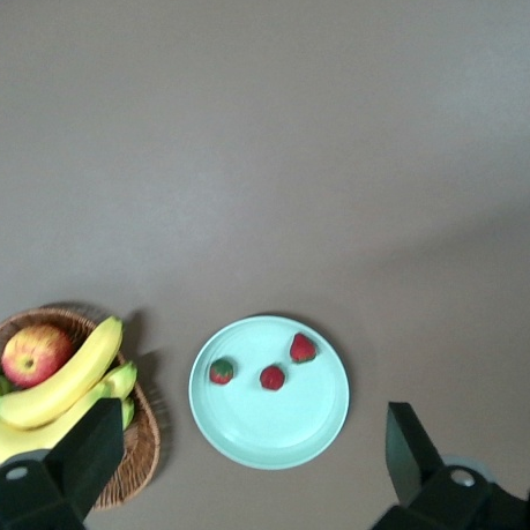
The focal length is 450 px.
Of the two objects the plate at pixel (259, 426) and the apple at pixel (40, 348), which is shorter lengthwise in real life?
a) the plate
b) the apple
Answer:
b) the apple
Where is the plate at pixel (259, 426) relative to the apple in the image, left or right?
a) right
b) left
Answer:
a) right
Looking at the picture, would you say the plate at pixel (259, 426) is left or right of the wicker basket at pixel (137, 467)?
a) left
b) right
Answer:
b) right
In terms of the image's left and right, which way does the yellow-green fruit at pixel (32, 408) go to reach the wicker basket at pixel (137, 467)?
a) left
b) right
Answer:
b) right
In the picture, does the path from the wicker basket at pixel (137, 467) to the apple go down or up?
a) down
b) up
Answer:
b) up
